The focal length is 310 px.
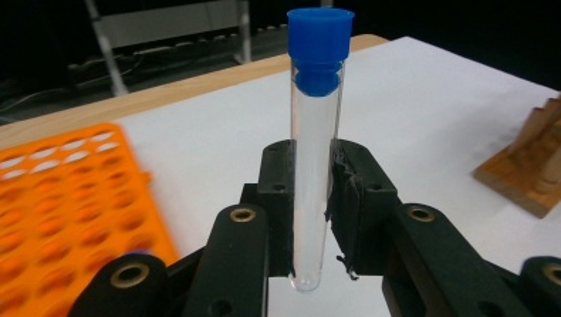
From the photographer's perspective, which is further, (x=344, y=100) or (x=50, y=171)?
(x=344, y=100)

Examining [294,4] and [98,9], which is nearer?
[98,9]

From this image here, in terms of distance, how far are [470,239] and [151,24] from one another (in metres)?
1.74

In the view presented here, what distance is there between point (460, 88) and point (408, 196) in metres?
0.27

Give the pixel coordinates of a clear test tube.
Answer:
(317,128)

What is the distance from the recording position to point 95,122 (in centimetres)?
40.1

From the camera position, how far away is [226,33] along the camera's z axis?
88.30 inches

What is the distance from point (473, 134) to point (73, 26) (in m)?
1.97

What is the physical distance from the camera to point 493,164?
30.8 centimetres

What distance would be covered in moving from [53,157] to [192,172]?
0.12 m

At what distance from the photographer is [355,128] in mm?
377

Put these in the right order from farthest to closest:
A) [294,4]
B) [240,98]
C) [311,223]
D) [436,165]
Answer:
[294,4] → [240,98] → [436,165] → [311,223]

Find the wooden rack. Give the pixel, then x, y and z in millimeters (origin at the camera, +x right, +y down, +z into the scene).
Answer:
(550, 162), at (236, 4, 265)

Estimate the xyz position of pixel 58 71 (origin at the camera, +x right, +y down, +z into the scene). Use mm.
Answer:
(-1024, -401, 1425)

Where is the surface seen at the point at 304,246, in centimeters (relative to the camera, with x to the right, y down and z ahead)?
(0.7, 2.6, 9.2)

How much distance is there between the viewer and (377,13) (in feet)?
4.15

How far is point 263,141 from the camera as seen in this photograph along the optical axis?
1.160ft

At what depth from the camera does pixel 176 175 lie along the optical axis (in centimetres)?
30.7

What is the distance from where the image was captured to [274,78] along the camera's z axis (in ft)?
1.55
